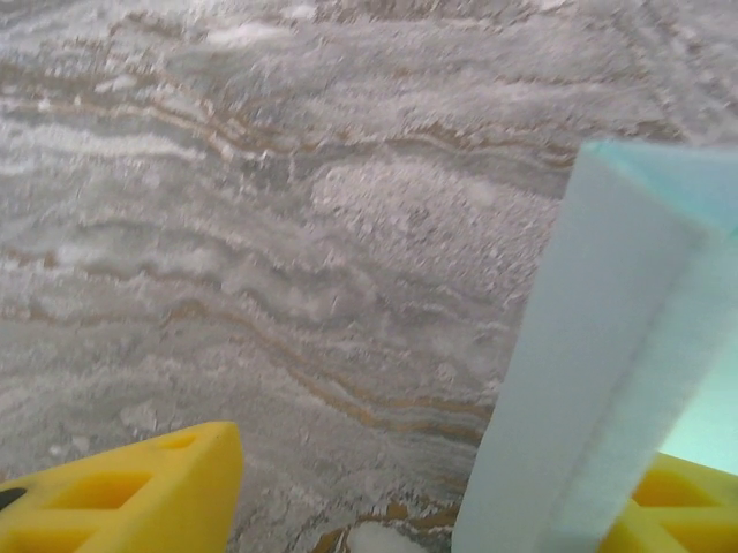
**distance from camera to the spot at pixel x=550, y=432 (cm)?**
6.8

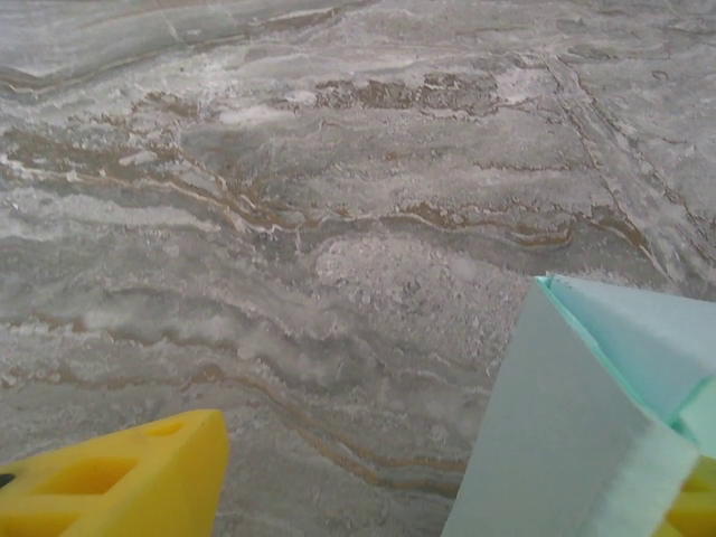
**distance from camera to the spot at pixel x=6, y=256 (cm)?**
16.8

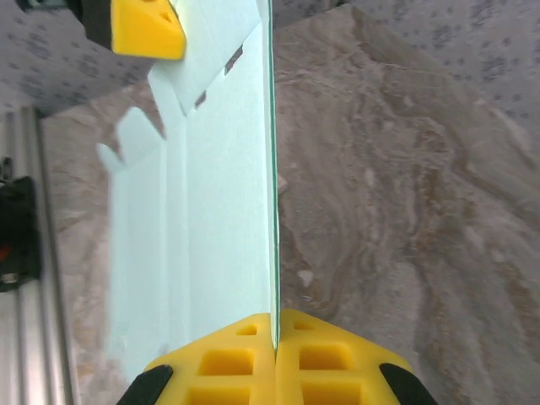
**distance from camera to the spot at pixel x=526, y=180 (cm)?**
45.2

